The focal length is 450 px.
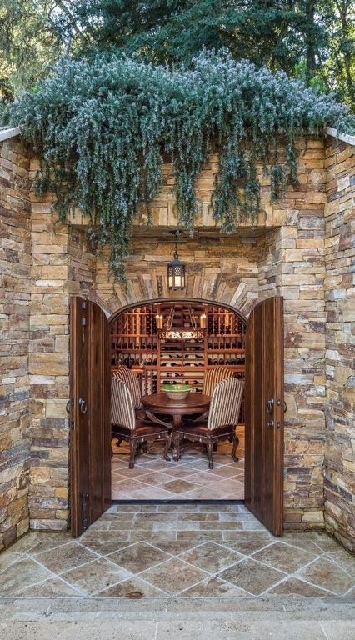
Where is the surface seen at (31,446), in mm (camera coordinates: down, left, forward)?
(1070, 1240, 3785)

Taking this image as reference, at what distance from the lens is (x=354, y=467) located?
3.35 metres

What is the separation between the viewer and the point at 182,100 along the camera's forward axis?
3.44 meters

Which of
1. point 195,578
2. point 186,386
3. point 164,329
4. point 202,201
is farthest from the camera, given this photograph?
point 164,329

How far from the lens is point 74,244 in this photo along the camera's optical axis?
12.9 feet

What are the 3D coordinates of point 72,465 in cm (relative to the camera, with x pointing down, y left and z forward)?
(112, 81, 345)

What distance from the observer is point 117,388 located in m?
5.54

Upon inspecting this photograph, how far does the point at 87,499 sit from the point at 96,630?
4.14 feet

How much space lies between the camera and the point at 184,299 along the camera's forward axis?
4531 millimetres

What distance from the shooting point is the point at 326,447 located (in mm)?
3730

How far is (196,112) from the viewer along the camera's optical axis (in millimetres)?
3393

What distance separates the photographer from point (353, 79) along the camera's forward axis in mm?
5727

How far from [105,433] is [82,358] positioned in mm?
889

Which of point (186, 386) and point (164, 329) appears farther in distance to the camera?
point (164, 329)

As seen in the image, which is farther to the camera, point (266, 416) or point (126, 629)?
point (266, 416)

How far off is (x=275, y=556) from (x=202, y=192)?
288cm

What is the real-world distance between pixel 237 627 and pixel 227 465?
9.86ft

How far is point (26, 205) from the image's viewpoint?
3.68 meters

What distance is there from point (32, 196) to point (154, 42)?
9.56ft

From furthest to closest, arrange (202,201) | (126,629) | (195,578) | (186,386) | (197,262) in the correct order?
1. (186,386)
2. (197,262)
3. (202,201)
4. (195,578)
5. (126,629)

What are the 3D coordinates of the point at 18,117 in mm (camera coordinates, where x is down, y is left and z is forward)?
(-1573, 1235, 3475)

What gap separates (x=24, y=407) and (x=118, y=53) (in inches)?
160
